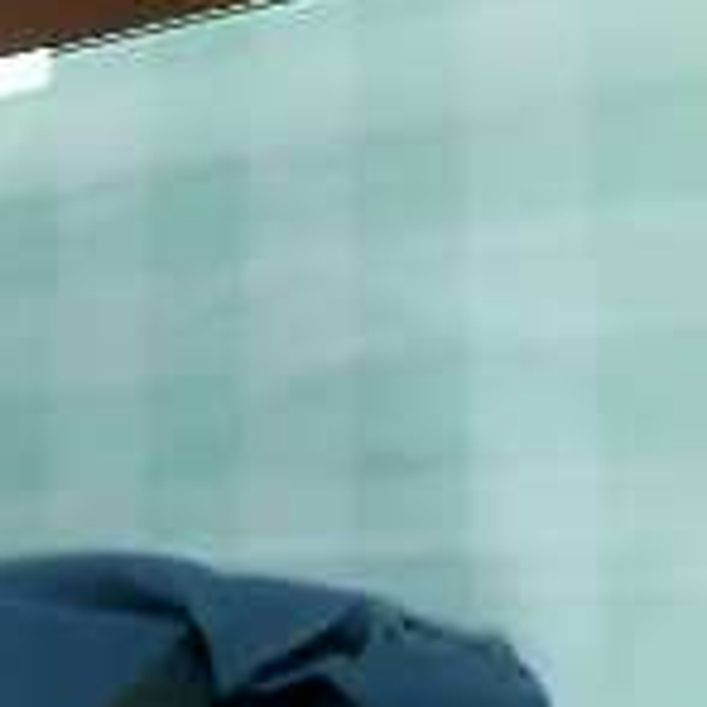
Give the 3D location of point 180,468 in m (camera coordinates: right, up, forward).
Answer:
(-0.061, -0.041, 0.384)

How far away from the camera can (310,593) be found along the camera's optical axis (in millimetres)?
358

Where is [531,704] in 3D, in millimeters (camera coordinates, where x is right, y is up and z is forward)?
(53, -106, 334)

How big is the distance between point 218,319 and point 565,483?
5.19 inches

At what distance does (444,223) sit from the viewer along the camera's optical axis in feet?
1.230

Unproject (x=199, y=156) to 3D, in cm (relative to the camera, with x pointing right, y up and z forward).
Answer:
(-5.7, 7.3, 40.8)

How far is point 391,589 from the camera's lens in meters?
0.353

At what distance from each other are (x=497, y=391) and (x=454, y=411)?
0.049ft

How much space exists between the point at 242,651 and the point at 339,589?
18.5cm

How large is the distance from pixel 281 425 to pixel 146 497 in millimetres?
56

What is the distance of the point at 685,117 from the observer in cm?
36.0

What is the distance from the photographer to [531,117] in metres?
0.374

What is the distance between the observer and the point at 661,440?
1.116 feet

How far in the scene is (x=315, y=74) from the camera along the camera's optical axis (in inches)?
15.79

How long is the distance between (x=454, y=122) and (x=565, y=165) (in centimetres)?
4.0

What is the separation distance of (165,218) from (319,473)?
11.4 centimetres

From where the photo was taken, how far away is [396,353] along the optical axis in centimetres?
37.0

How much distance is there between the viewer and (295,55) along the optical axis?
0.405 metres
